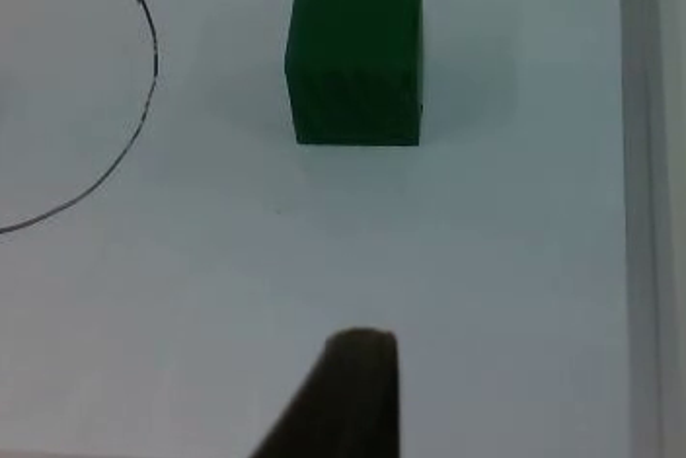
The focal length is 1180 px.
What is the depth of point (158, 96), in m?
0.495
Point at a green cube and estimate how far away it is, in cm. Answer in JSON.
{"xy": [357, 20], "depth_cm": 44.6}
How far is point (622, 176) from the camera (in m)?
0.460
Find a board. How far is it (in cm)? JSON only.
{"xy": [149, 322], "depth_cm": 42.7}
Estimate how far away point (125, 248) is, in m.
0.447
